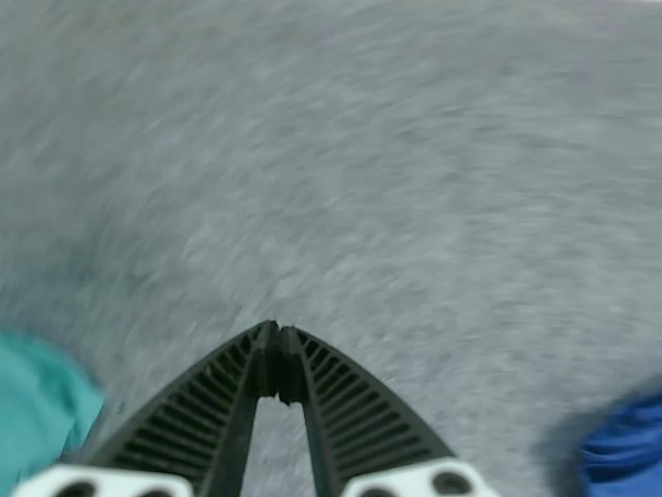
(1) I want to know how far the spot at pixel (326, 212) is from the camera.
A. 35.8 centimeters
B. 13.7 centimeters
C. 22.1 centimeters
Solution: A
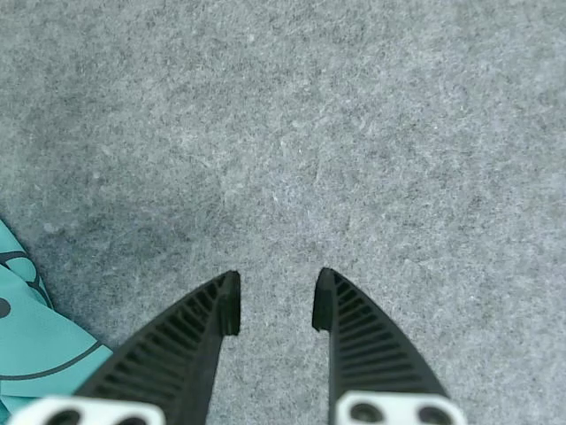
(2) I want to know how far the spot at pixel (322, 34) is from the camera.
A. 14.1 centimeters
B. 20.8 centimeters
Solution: B
